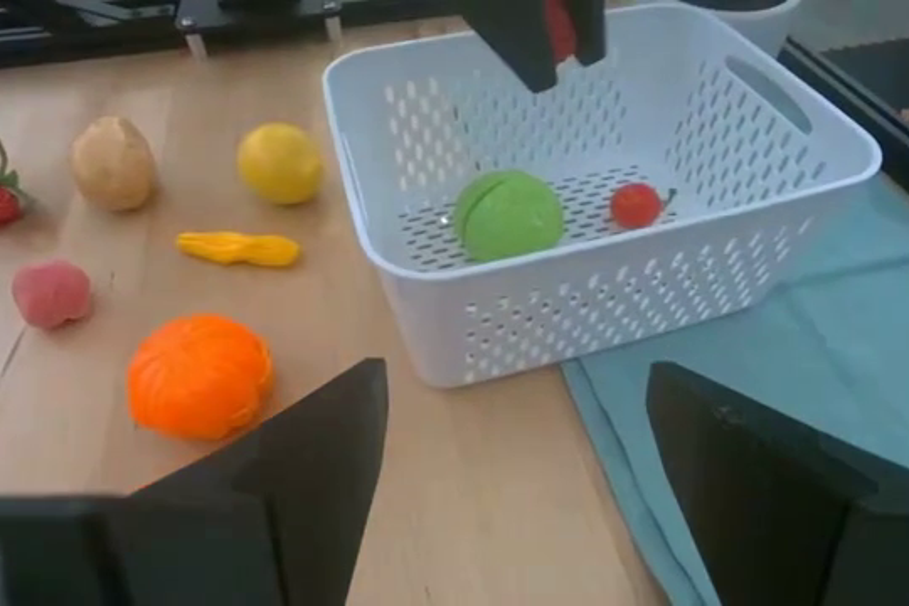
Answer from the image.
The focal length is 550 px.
need to line up on the small red cherry, how much each way
Use a full sentence.
Aiming the tool tip at the small red cherry without moving forward requires 2.8 inches to the right and 0.0 inches up.

whats the distance to the green ball from the gripper fingers
Use a full sentence.
From the end effector fingertips to the green ball it is 6.0 inches.

Give the along-axis distance from the fingertip plane to the small red cherry. Use a full sentence.
Counting only the direction the gripper points, the small red cherry is ahead of the jaw tips by 7.3 inches.

